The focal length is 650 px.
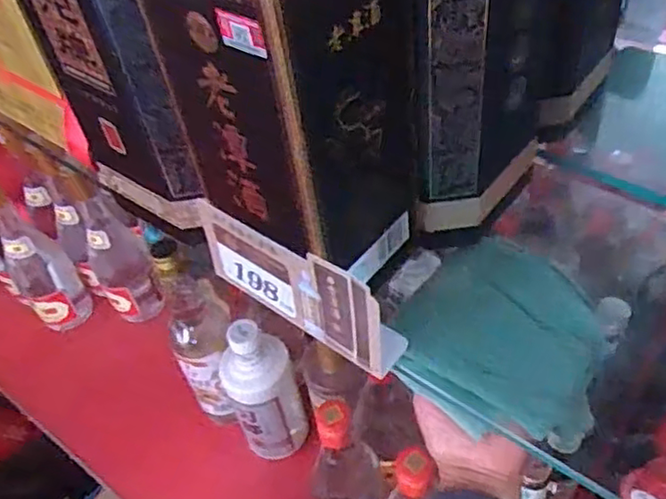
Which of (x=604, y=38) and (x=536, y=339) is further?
(x=604, y=38)

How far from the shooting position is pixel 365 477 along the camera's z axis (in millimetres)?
658

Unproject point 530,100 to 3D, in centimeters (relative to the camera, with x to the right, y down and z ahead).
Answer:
(14.7, -11.2, 46.8)

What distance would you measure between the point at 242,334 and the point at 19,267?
420 millimetres

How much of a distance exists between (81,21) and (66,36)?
2.5 centimetres

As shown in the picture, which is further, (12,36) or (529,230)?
(529,230)

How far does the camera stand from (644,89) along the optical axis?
747 millimetres

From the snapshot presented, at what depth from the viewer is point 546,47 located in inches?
17.76

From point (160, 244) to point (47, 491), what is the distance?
1.652ft

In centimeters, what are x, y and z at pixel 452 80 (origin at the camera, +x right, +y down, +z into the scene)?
(7.4, -10.4, 39.0)

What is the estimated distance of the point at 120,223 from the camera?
929 millimetres

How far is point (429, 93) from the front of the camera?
39.4 centimetres

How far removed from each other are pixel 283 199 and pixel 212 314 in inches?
16.82

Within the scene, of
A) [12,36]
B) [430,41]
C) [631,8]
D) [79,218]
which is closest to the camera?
[430,41]

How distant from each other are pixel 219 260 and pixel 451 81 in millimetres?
214

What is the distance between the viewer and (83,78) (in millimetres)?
456

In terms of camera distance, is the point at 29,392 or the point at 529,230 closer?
the point at 529,230

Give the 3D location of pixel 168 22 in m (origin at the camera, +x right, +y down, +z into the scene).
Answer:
(-0.082, -0.114, 0.330)

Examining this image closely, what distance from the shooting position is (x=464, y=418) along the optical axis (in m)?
0.437

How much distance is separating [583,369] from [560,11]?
25.3 cm

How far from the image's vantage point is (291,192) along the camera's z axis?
1.199ft

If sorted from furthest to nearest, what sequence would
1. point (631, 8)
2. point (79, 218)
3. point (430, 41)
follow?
point (79, 218)
point (631, 8)
point (430, 41)

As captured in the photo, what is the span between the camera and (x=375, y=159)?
391 millimetres
